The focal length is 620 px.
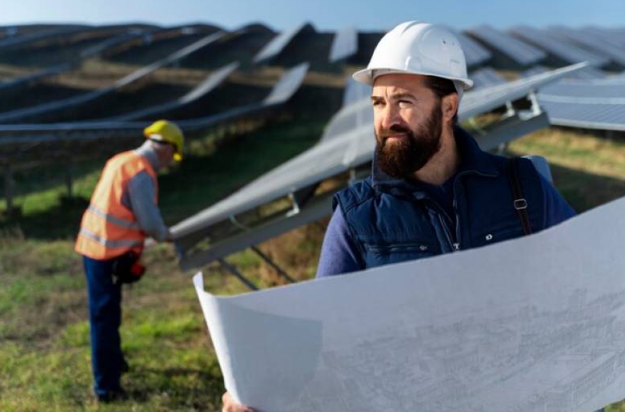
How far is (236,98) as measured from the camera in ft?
74.1

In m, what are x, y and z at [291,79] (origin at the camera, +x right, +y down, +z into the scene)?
(-0.69, -4.20, 20.73)

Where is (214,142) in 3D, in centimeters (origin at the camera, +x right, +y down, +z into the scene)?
(-245, -160, 1565)

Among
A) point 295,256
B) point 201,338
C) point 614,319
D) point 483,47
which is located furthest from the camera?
point 483,47

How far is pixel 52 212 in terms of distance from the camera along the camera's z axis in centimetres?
1007

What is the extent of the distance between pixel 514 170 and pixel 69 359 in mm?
4074

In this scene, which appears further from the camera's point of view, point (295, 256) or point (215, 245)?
point (295, 256)

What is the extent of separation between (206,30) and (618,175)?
31017mm

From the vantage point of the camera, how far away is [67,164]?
35.5 feet

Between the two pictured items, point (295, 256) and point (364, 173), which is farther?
point (295, 256)

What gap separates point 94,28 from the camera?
30.9m

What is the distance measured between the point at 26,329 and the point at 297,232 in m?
3.06

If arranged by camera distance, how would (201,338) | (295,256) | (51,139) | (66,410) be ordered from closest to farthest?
(66,410) < (201,338) < (295,256) < (51,139)

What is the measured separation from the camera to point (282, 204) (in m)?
8.89

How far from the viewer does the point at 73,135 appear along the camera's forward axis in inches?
434

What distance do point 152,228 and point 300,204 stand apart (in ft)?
3.17

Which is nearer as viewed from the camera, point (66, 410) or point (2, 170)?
point (66, 410)

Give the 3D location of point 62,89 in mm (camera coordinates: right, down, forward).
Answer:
(-8768, -4076, 21811)

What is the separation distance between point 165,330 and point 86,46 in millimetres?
26576

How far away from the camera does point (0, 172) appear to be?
1264 centimetres

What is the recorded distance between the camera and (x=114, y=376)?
160 inches

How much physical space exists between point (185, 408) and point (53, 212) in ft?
23.3

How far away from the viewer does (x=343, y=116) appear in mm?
11554
